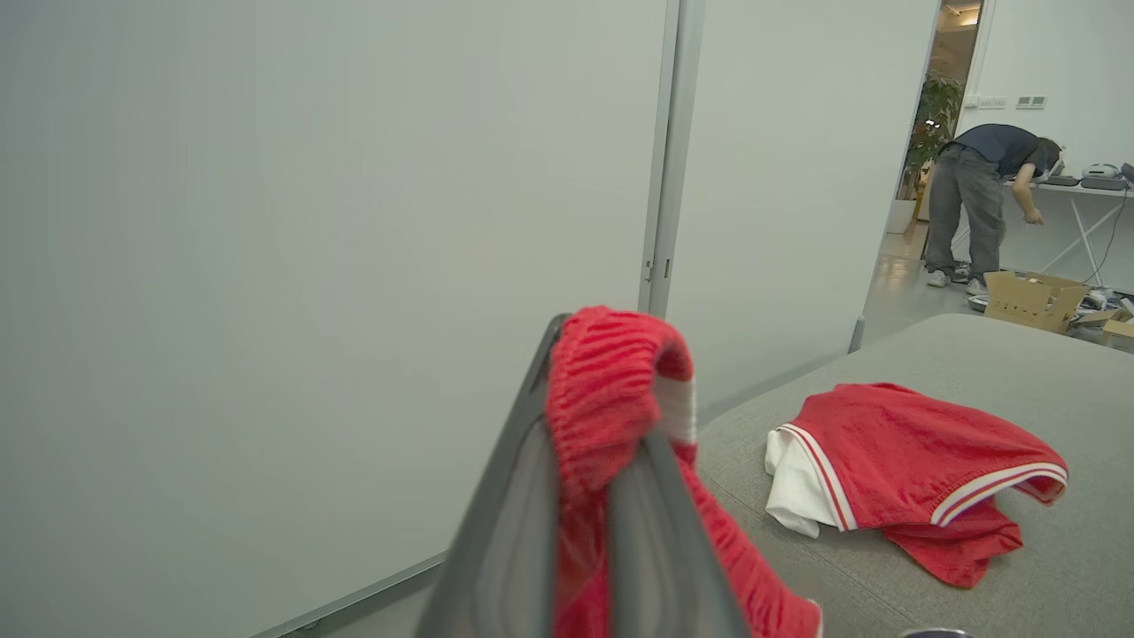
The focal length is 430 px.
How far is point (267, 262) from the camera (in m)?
0.415
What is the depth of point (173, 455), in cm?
41.1
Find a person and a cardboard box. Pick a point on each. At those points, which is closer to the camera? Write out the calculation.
Person: pixel (979, 205), depth ≈ 219.0 cm
Cardboard box: pixel (1033, 296), depth ≈ 164.7 cm
Compare the depths: 164.7 < 219.0
Closer: cardboard box
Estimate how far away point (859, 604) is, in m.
0.350
